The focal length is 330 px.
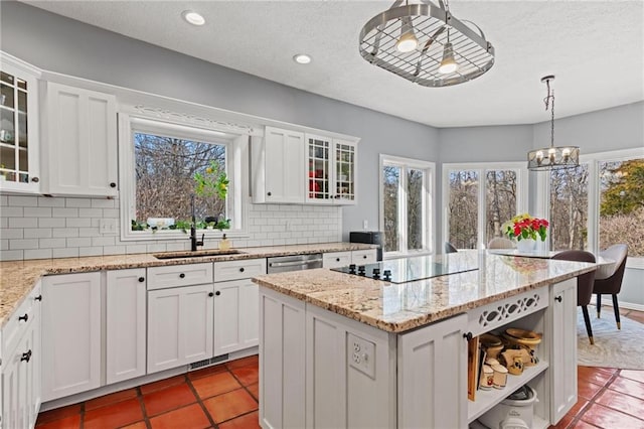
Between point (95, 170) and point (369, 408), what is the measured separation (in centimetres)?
250

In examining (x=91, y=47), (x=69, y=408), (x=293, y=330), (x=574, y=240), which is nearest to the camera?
(x=293, y=330)

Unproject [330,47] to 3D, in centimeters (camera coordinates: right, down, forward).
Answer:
(8, -150, 300)

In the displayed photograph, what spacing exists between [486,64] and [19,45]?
3.16 metres

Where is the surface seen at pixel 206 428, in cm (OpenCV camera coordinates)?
(-70, 129, 201)

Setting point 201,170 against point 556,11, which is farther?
point 201,170

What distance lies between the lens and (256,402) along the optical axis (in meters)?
2.28

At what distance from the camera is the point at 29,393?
1677 millimetres

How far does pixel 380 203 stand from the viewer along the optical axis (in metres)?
4.84

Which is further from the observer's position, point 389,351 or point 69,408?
point 69,408

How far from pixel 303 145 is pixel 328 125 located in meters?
0.75

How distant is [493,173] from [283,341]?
5.12 m

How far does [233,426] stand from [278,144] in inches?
99.1

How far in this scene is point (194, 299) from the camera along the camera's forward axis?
8.68 ft

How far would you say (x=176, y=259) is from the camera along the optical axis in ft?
8.69

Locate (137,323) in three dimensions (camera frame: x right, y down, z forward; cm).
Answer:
(-134, 79, 241)

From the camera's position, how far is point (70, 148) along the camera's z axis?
2.42 m

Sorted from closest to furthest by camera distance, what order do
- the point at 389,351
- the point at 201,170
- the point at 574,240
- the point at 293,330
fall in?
the point at 389,351 < the point at 293,330 < the point at 201,170 < the point at 574,240

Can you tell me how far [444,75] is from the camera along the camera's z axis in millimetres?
1761

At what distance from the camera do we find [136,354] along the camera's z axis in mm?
2414

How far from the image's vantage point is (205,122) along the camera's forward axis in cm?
317

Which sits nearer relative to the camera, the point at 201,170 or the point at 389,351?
the point at 389,351

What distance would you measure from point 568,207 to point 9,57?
650 cm
